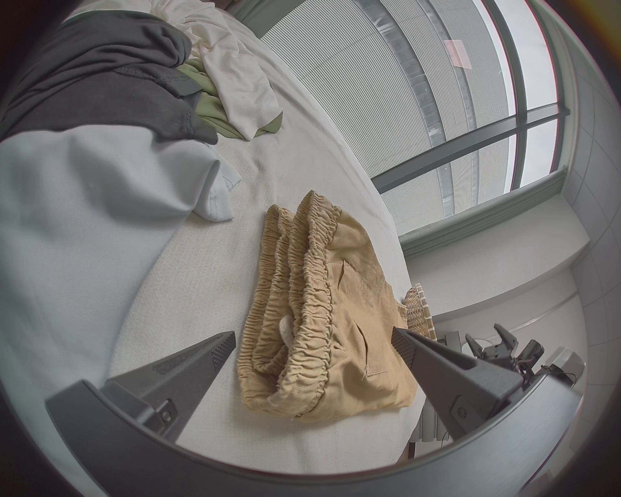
(1) Which is nearer in depth, the spot at column 214, row 319 or the spot at column 207, row 353?
Options: the spot at column 214, row 319 | the spot at column 207, row 353
Solution: the spot at column 207, row 353
(2) Looking at this photo, would you say the spot at column 396, row 127 is nearer to the camera than the spot at column 291, row 240?
Options: No | Yes
Solution: No
(3) By what amount is the spot at column 452, row 319 deeper than the spot at column 240, row 256?
Options: 69.1 cm | 315.3 cm | 32.3 cm | 147.6 cm
Solution: 147.6 cm
(4) Not the pixel distance, the real one: how far is the spot at column 214, row 319 from the spot at column 240, row 256?
Options: 3.0 cm | 4.8 cm
Solution: 4.8 cm
(5) Compute the depth of the spot at column 193, row 196 in camera coordinates.
Options: 8.0 cm | 17.2 cm
Solution: 8.0 cm
(6) Between the spot at column 291, row 240 and the spot at column 452, row 319, how far is it?
Options: 155.9 cm | 249.2 cm
Solution: 249.2 cm
